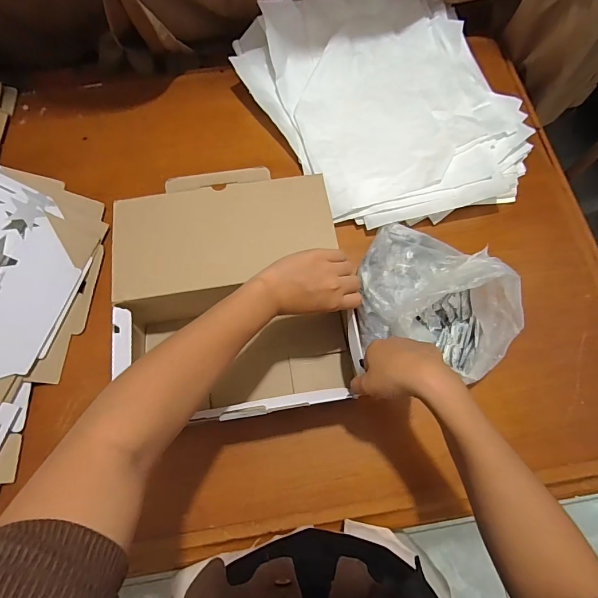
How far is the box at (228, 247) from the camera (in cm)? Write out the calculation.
Opposite edges: (236, 170), (236, 419)
Real size ≈ 33.3 cm
Apparent size = 419 - 170 = 249 px
Focal length ≈ 380 px
Distance from the camera = focal length * real size / apparent size = 380 * 33.3 / 249 = 50.8 cm
